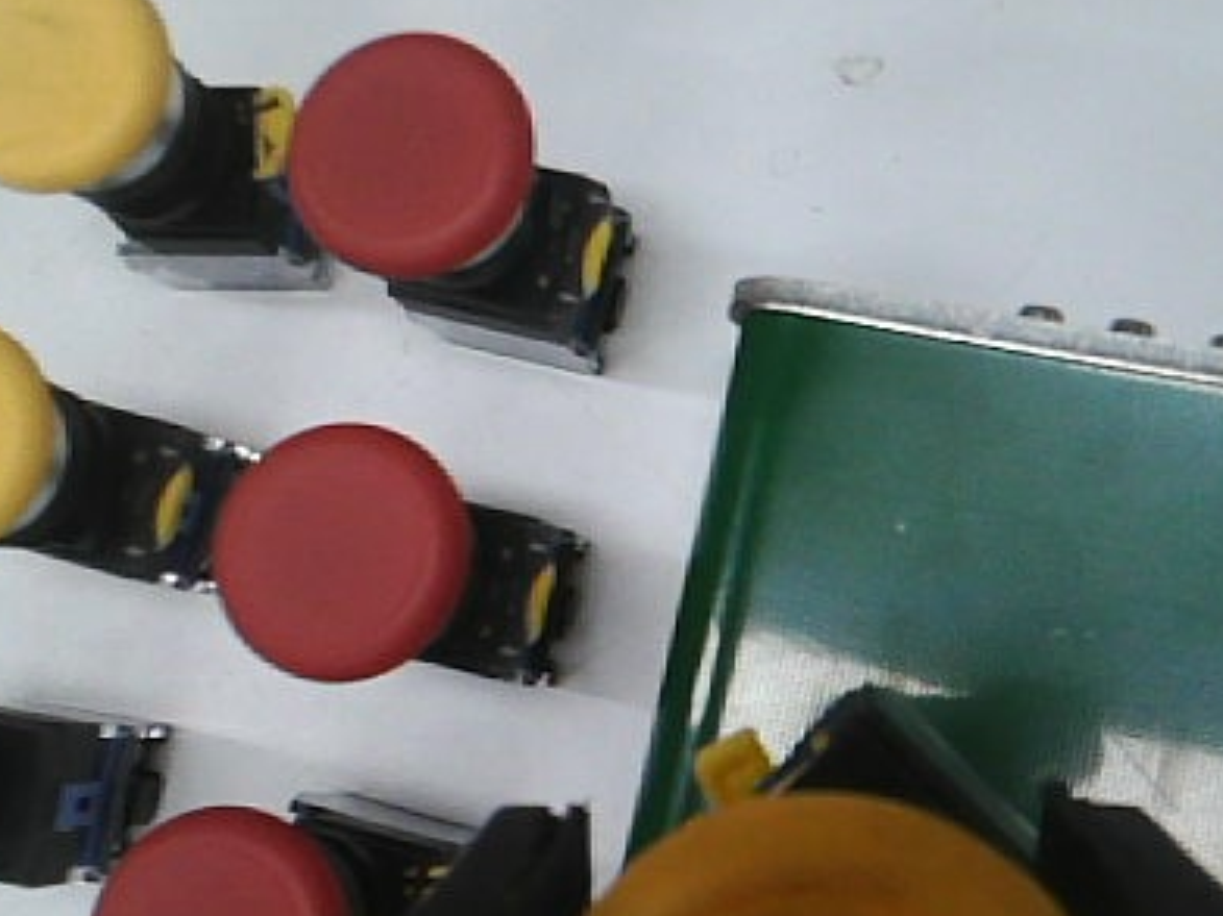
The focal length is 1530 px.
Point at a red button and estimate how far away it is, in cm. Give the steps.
Pixel: (411, 148)
Edge pixels: (292, 156), (533, 156)
Size in pixels = 533 - 292 = 241 px
True size ~ 3.6 cm
Distance from the camera = focal length * true size / size in pixels = 1530 * 3.6 / 241 = 22.9 cm
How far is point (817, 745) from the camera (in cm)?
15.7
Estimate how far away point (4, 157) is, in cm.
23.8
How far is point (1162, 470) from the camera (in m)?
0.21
